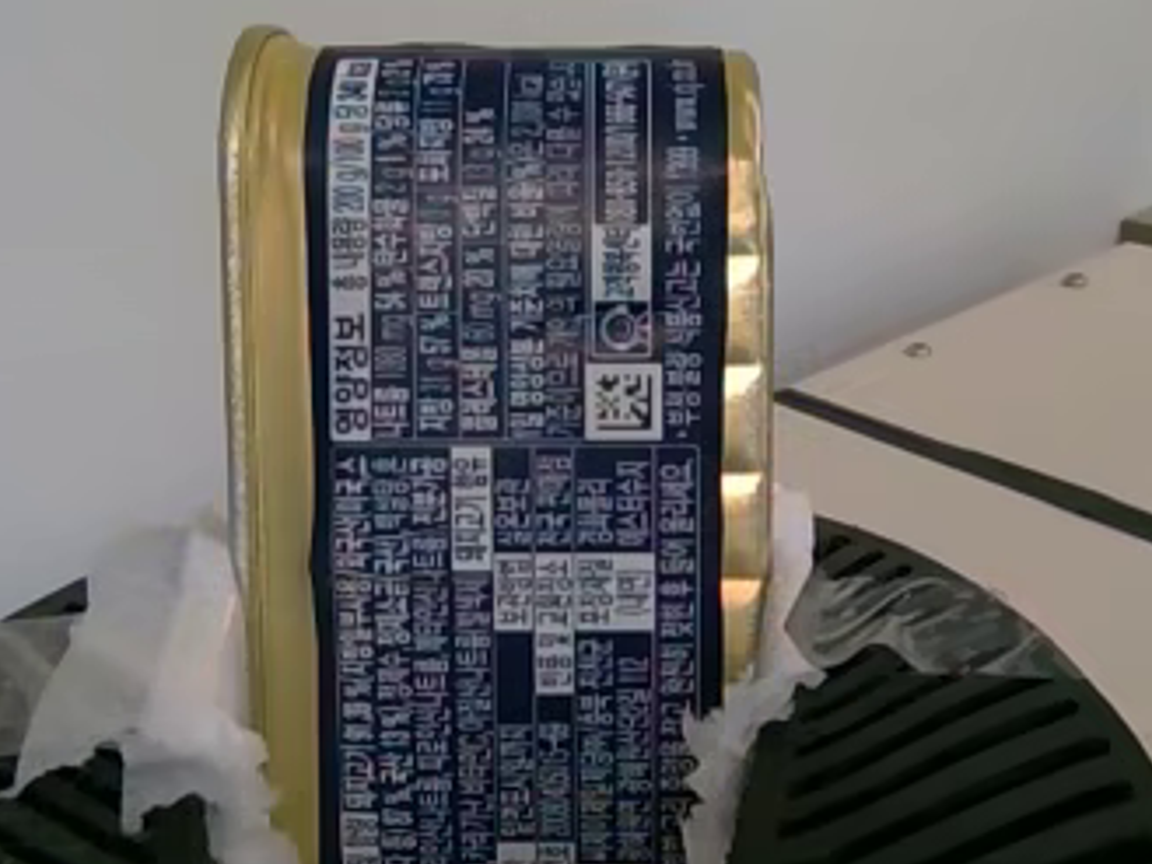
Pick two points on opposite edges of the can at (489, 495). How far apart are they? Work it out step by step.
Physical span ≈ 4.5 cm
Opposite edges: (231, 501), (770, 490)
Apparent span = sqrt((770 - 231)^2 + (501 - 490)^2) = 539 px
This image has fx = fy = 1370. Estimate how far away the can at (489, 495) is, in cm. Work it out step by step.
Depth = focal length * physical span / apparent span = 1370 * 4.5 / 539 = 11.4 cm
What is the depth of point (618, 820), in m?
0.117
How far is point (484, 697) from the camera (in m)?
0.115
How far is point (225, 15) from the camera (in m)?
0.514
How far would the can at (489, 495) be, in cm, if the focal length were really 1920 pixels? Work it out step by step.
Depth = focal length * physical span / apparent span = 1920 * 4.5 / 539 = 16.0 cm
